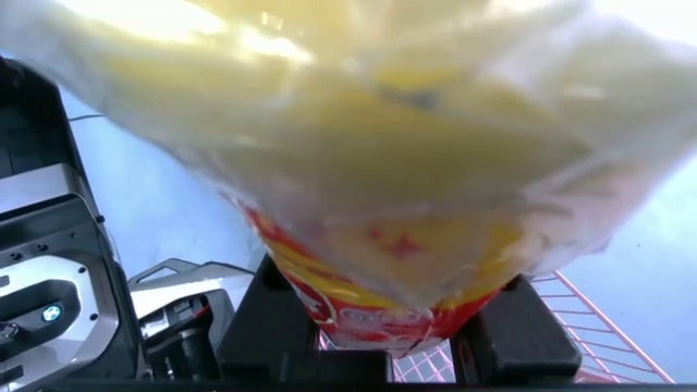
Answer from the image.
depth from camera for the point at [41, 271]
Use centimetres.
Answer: Roughly 42 cm
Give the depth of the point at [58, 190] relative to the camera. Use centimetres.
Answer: Roughly 45 cm
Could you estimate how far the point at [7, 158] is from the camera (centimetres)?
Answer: Roughly 46 cm
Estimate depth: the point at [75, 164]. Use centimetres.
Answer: Roughly 47 cm
